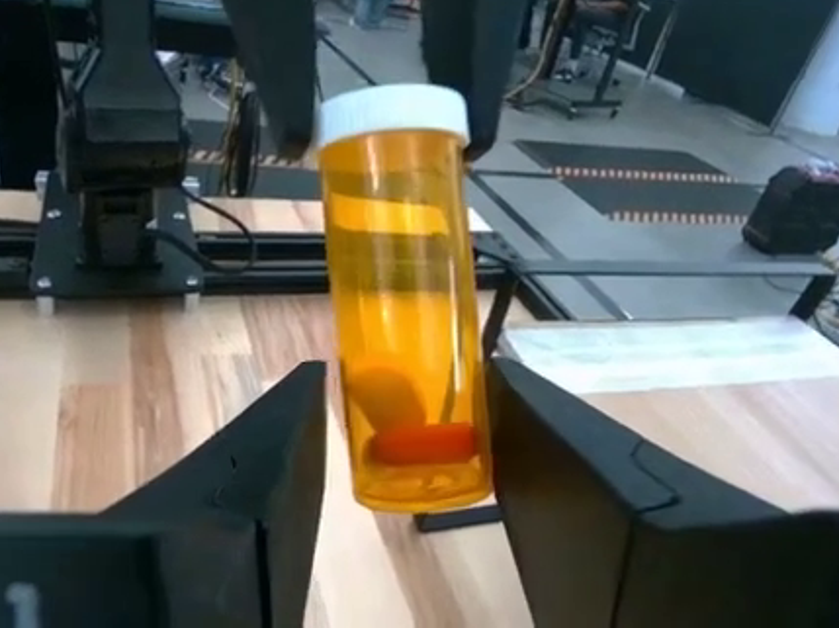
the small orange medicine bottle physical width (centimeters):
2.2
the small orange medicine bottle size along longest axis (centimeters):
6.5
